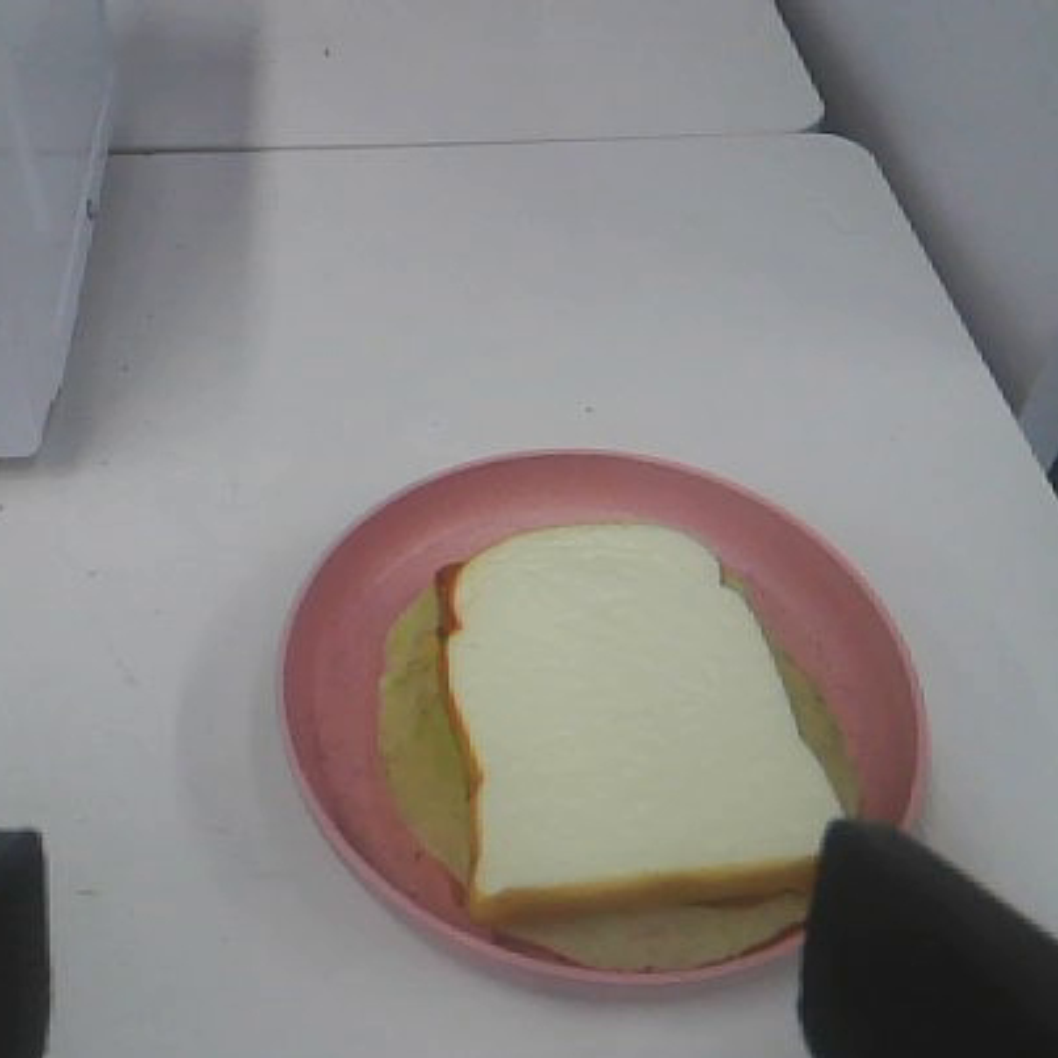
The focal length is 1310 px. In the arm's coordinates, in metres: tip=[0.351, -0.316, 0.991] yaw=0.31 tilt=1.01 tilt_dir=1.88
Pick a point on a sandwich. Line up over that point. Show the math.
Sandwich: at (623, 718)
Going straight down, the gripper lands: below the picture
Offset right in the picture ≈ 0.066 m
Offset up in the picture ≈ 0.154 m
Picture right, in the arm's axes = (cos(yaw), sin(yaw)) = (cos(0.31), sin(0.31)) = (0.952, 0.305)
Picture up, in the arm's axes = (-sin(yaw), cos(yaw)) = (-0.305, 0.952)
Move = offset right × picture right + offset up × picture up = 0.066 × (0.952, 0.305) + 0.154 × (-0.305, 0.952) = (0.016, 0.167) m
Target = tip + move = (0.351, -0.316) + (0.016, 0.167) = (0.367, -0.149) m
Length of the move = √(0.016² + 0.167²) = 0.168 m
Lined up before moving (within 0.02 m)? 0.168 ≥ 0.02, so no
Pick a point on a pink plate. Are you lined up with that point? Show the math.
Pink plate: at (337, 610)
Going straight down, the gripper lands: below the picture
Offset right in the picture ≈ -0.022 m
Offset up in the picture ≈ 0.216 m
Picture right, in the arm's axes = (cos(yaw), sin(yaw)) = (cos(0.31), sin(0.31)) = (0.952, 0.305)
Picture up, in the arm's axes = (-sin(yaw), cos(yaw)) = (-0.305, 0.952)
Move = offset right × picture right + offset up × picture up = -0.022 × (0.952, 0.305) + 0.216 × (-0.305, 0.952) = (-0.087, 0.199) m
Target = tip + move = (0.351, -0.316) + (-0.087, 0.199) = (0.264, -0.117) m
Length of the move = √((-0.087)² + 0.199²) = 0.217 m
Lined up (within 0.02 m)? 0.217 ≥ 0.02, so no
